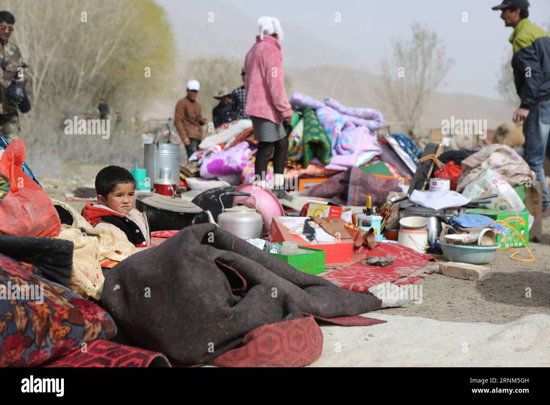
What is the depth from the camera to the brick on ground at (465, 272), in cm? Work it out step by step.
Edges: (439, 268), (491, 274)
Real size across the line of sight ≈ 37.2 cm
Size in the image = √((491 - 439)² + (274 - 268)²) = 52 px
Focal length ≈ 520 px
Distance = focal length × real size / size in the image = 520 × 37.2 / 52 = 372.0 cm
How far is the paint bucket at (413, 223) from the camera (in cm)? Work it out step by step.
Edges: (399, 222), (427, 222)
Real size across the line of sight ≈ 25.5 cm
Size in the image = 427 - 399 = 28 px
Distance = focal length × real size / size in the image = 520 × 25.5 / 28 = 473.6 cm
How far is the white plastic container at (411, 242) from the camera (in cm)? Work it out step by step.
Edges: (397, 241), (427, 241)
Real size across the line of sight ≈ 26.0 cm
Size in the image = 427 - 397 = 30 px
Distance = focal length × real size / size in the image = 520 × 26.0 / 30 = 450.7 cm
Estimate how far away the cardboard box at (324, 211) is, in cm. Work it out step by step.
Edges: (306, 209), (342, 211)
Real size across the line of sight ≈ 32.5 cm
Size in the image = √((342 - 306)² + (211 - 209)²) = 36 px
Distance = focal length × real size / size in the image = 520 × 32.5 / 36 = 469.4 cm
